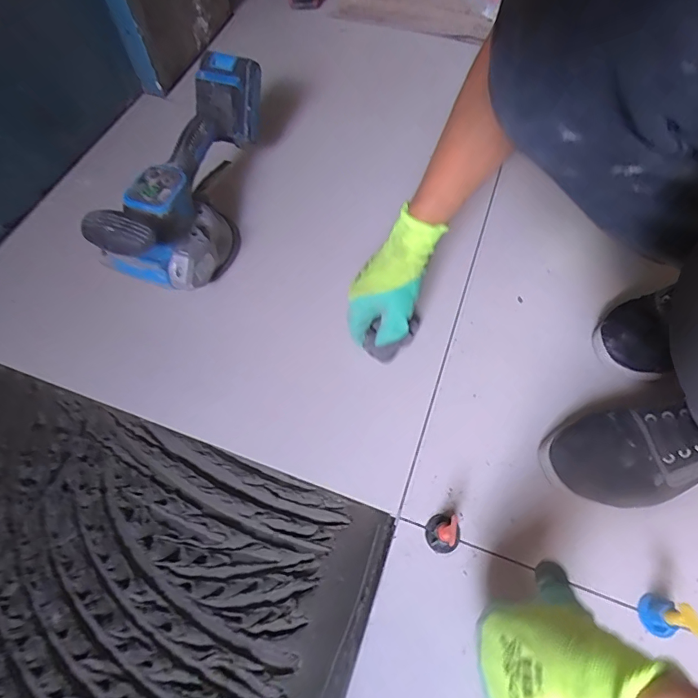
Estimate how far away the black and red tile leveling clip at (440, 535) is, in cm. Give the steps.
Edges: (442, 512), (442, 554)
Physical size across the view ≈ 4.0 cm
Apparent size = 554 - 512 = 42 px
Focal length ≈ 430 px
Distance = focal length × physical size / apparent size = 430 × 4.0 / 42 = 41.0 cm
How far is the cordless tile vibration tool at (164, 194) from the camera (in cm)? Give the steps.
Edges: (260, 66), (110, 267)
Physical size across the view ≈ 31.6 cm
Apparent size = √((260 - 110)² + (267 - 66)²) = 251 px
Distance = focal length × physical size / apparent size = 430 × 31.6 / 251 = 54.1 cm
